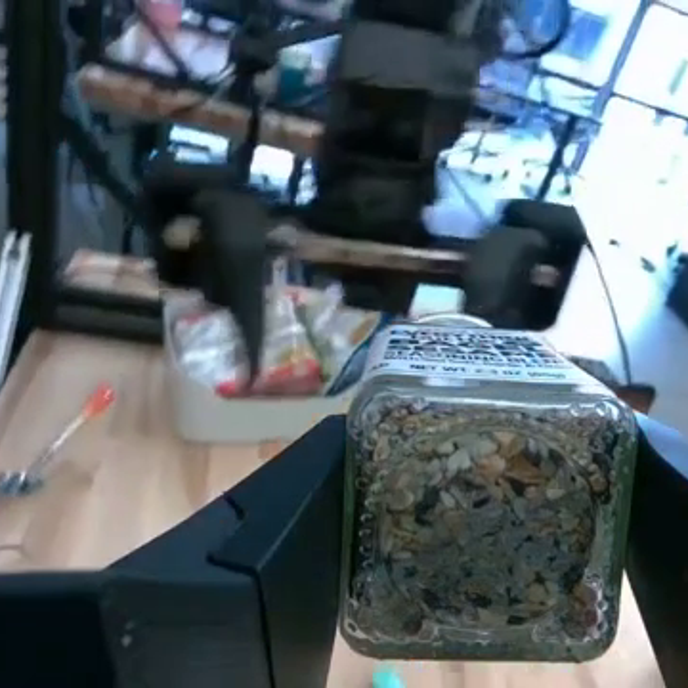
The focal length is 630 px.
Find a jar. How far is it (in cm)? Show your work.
Location: (492, 432)
Edge pixels: (347, 489), (630, 500)
Span in pixels = √((630 − 347)² + (500 − 489)²) = 283 px
Actual span ≈ 4.0 cm
Depth = focal length × actual span ÷ span in pixels = 630 × 4.0 ÷ 283 = 8.9 cm
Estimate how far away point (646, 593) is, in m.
0.09
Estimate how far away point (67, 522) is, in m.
0.47
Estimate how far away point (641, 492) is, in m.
0.09
